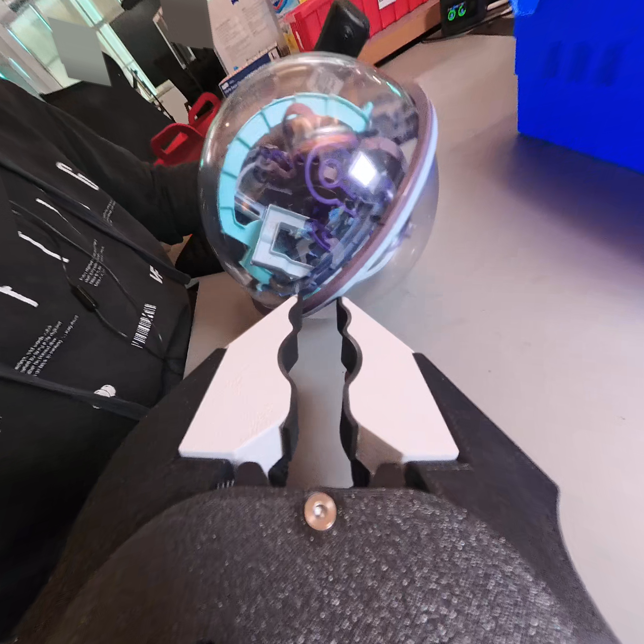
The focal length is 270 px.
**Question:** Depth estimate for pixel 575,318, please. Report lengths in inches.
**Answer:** 6.2 in

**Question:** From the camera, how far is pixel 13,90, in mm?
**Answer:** 285 mm

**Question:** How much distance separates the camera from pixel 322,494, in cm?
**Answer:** 5.2 cm

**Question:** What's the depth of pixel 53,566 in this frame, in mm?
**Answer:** 199 mm

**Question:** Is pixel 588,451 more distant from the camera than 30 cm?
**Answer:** nope

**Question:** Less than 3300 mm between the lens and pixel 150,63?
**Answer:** nope

